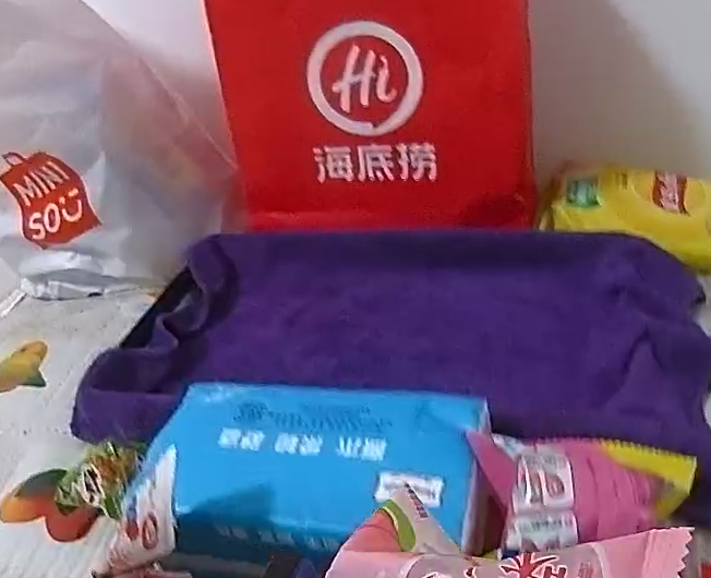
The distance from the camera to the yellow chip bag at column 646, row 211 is 476 mm.
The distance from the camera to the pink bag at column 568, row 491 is 229 mm.
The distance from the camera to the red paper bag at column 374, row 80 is 459 mm.
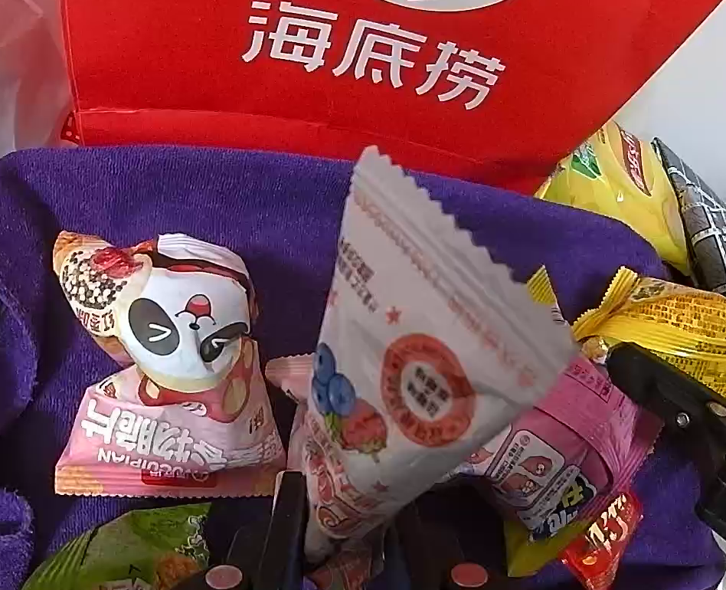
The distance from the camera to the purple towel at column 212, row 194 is 186 mm.
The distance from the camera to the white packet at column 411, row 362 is 57 mm.
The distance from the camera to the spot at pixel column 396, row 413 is 60 mm.
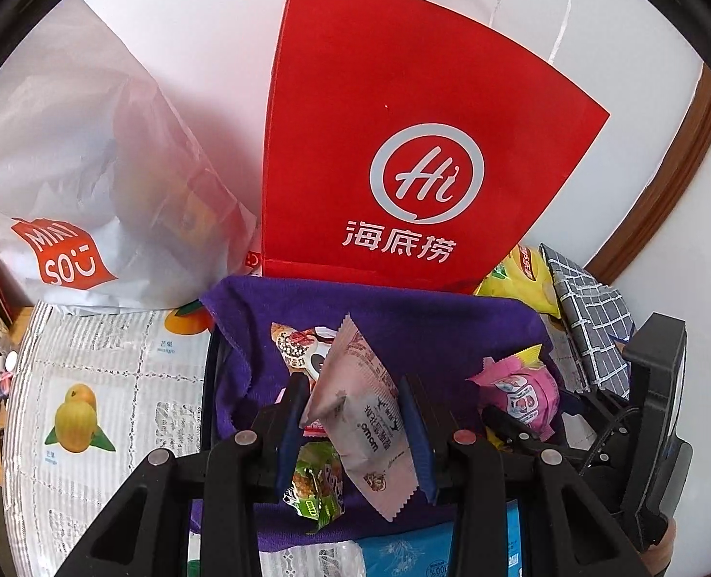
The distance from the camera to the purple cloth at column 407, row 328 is 293 mm.
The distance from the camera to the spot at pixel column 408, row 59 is 126 mm.
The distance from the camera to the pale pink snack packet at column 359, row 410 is 104 mm.
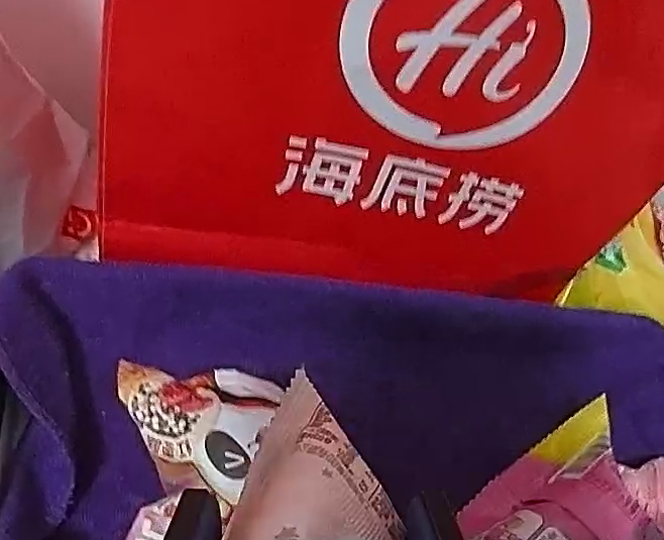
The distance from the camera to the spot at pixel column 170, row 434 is 173 mm.
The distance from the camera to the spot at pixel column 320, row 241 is 253 mm.
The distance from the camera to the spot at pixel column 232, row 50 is 182 mm.
